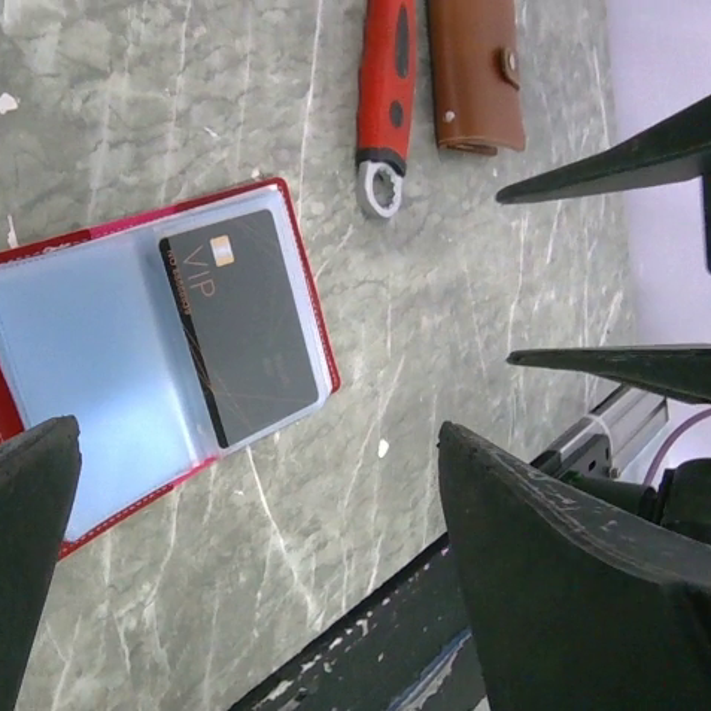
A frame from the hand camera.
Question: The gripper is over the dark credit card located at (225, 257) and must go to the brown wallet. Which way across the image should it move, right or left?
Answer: right

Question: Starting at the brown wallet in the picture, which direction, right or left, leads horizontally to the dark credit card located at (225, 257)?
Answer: left

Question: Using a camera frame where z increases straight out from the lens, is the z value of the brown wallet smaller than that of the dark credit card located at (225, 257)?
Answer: no

